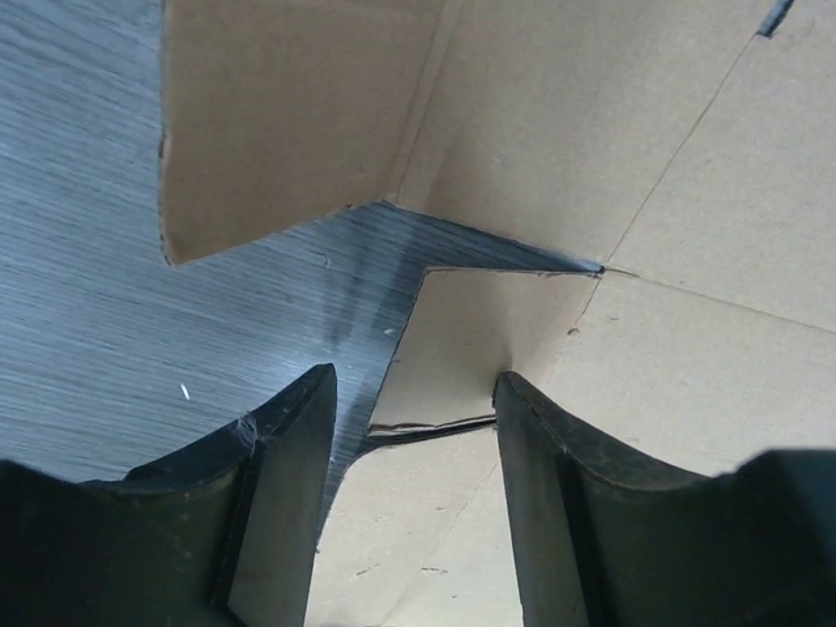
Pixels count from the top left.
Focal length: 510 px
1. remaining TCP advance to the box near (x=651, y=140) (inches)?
It's 1.0 inches.
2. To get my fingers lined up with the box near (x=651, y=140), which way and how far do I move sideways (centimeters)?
Estimate: 5.7 centimeters right.
